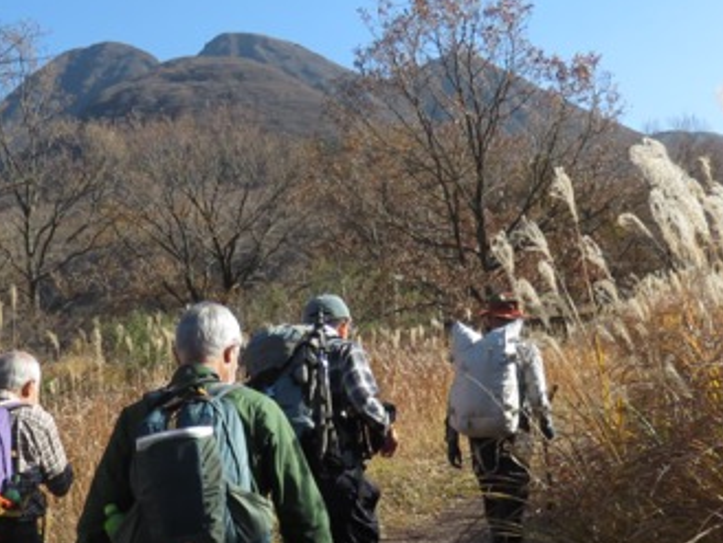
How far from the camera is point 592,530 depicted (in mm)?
3334

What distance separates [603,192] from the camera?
22.0 m

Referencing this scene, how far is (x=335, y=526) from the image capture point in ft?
14.0

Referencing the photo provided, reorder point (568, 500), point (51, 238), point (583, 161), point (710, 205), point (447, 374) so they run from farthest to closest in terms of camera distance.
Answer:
point (51, 238) → point (583, 161) → point (447, 374) → point (710, 205) → point (568, 500)

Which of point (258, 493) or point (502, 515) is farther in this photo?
point (502, 515)

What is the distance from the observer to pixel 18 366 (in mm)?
4293

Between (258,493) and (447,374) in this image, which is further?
(447,374)

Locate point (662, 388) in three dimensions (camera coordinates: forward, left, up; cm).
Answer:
(355, -110, -44)

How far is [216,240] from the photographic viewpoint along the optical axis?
32.2 m

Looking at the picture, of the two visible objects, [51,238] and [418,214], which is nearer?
[418,214]

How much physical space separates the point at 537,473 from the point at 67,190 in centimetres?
3133

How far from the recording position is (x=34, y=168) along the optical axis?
32532mm

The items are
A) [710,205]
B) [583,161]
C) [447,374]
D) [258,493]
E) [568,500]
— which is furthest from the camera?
[583,161]

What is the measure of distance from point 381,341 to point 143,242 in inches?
833

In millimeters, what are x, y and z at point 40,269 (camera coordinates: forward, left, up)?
(33308, 11326, 37)

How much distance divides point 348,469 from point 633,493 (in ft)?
5.29

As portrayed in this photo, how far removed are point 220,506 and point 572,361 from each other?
2.37 meters

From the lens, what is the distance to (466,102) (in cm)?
2094

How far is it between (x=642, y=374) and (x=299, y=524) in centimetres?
166

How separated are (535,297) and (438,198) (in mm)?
17852

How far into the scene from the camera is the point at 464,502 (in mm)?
8937

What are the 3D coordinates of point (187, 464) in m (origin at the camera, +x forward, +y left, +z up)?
(2.73, 0.51, -0.57)

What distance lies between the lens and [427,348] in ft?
45.3
